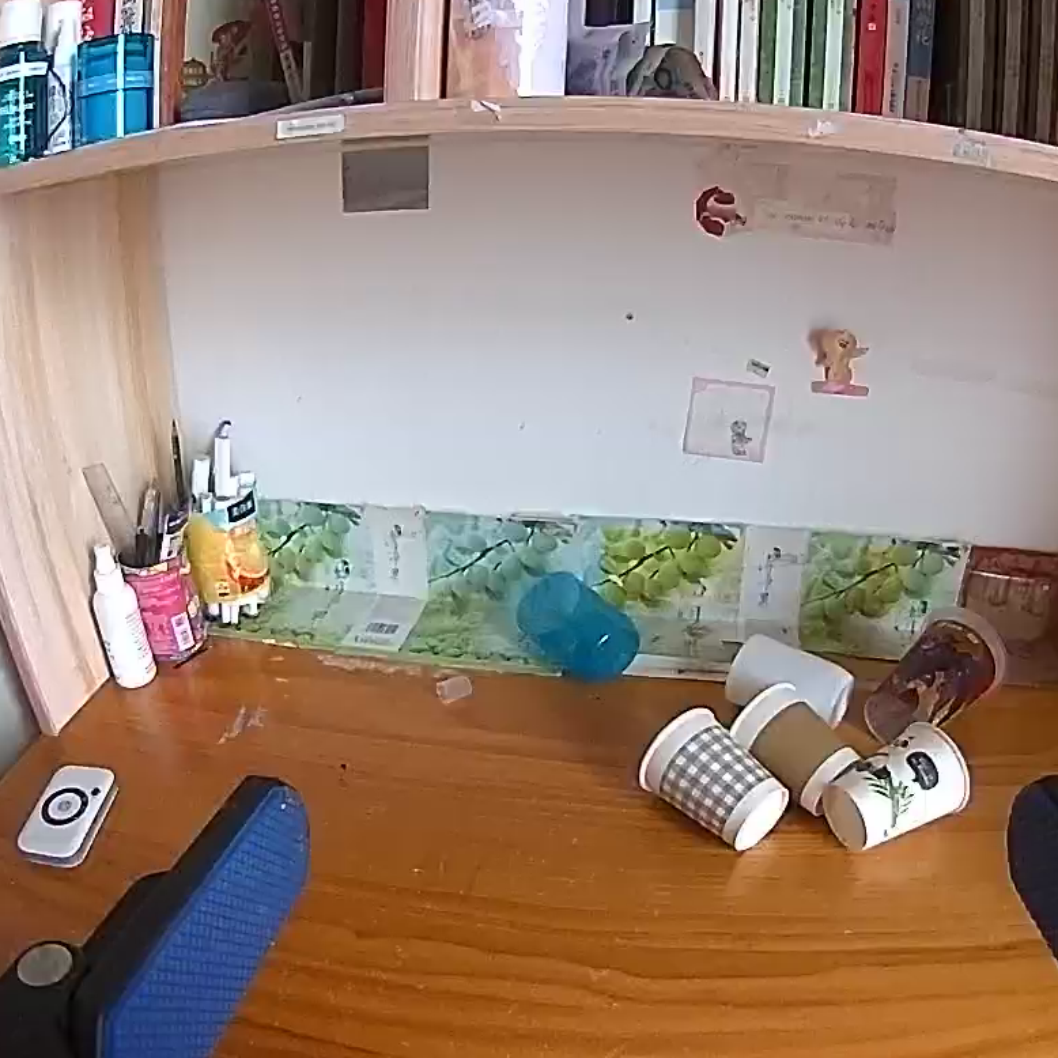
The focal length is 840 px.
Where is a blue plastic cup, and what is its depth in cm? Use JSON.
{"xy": [577, 627], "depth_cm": 69.2}
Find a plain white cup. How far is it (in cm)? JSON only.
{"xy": [792, 667], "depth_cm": 64.4}
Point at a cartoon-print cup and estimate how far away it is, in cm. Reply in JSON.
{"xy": [933, 675], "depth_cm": 61.9}
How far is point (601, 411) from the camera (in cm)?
71.8
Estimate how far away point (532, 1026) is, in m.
0.401
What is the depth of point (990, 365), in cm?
67.1
